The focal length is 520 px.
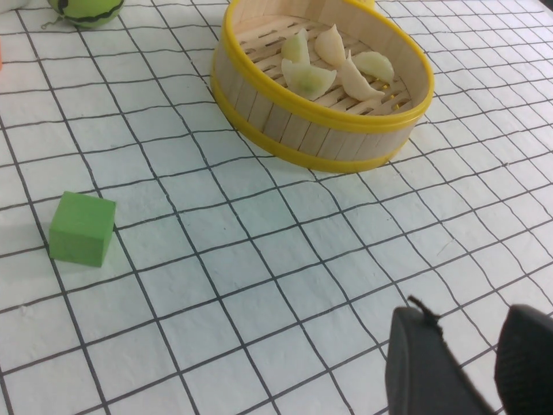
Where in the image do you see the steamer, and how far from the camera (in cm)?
(295, 123), 46.3 cm

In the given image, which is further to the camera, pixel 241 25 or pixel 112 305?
pixel 241 25

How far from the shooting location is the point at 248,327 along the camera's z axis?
37.5 cm

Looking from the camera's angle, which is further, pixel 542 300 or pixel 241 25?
pixel 241 25

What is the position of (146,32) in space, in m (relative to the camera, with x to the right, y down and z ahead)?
(-0.143, -0.192, 0.572)

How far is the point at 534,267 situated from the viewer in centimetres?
52.7

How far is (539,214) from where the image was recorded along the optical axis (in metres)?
0.59

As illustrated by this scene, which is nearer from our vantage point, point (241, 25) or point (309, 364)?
point (309, 364)

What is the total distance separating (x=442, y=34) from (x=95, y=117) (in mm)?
607

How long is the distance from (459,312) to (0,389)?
0.35 m

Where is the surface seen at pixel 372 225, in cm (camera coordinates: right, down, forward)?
(9.0, 1.7, 49.1)

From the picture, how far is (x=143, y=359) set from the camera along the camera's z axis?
334mm

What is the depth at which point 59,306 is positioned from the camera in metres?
0.34

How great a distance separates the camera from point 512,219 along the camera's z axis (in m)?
0.57

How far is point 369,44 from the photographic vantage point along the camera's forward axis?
59.2 cm

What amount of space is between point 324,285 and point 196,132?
189 millimetres

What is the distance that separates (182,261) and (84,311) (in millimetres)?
80

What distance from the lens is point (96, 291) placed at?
1.162 feet
